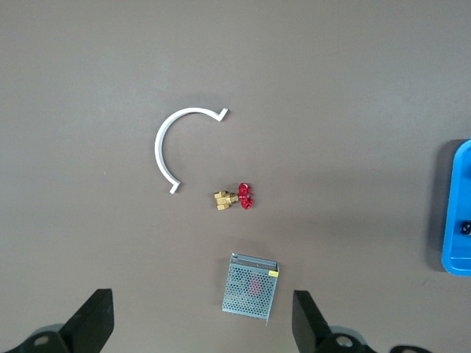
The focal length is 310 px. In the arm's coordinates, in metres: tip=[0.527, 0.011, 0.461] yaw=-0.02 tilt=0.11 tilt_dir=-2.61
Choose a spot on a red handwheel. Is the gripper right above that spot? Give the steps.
Red handwheel: pixel (244, 189)
Going straight down, the gripper lands at: (236, 192)
Error right in the image: about 0.015 m
Error up in the image: about 0.006 m
Image right, in the arm's axes = (cos(yaw), sin(yaw)) = (cos(-0.02), sin(-0.02)) = (1.000, -0.020)
Image up, in the arm's axes = (-sin(yaw), cos(yaw)) = (0.020, 1.000)
Move = error right * image right + error up * image up = 0.015 * (1.000, -0.020) + 0.006 * (0.020, 1.000) = (0.015, 0.006) m
Goal = tip + move = (0.527, 0.011) + (0.015, 0.006) = (0.542, 0.017) m
Distance to move = sqrt(0.015^2 + 0.006^2) = 0.016 m
Lined up (within 0.02 m)? 0.016 < 0.02, so yes
